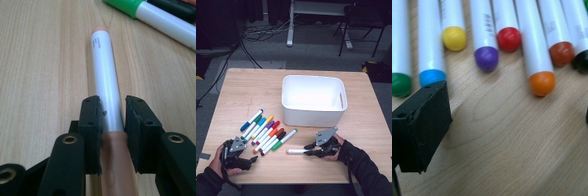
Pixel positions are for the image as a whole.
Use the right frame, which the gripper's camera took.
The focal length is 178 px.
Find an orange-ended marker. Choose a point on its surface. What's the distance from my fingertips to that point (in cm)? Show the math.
Where the fingertips would meet: at (515, 90), depth ≈ 10.8 cm
Orange-ended marker: at (541, 82), depth ≈ 9.7 cm
Ahead = object depth - fingertip depth = 9.7 - 10.8 = -1.1 cm
Right of the fingertips ≈ 1.4 cm
Down from the fingertips ≈ -0.4 cm
Distance = sqrt(ahead^2 + right^2 + down^2) = sqrt((-1.1)^2 + 1.4^2 + (-0.4)^2) = 1.8 cm
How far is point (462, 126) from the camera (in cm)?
9.9
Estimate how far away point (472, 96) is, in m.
0.106
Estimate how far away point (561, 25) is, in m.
0.112
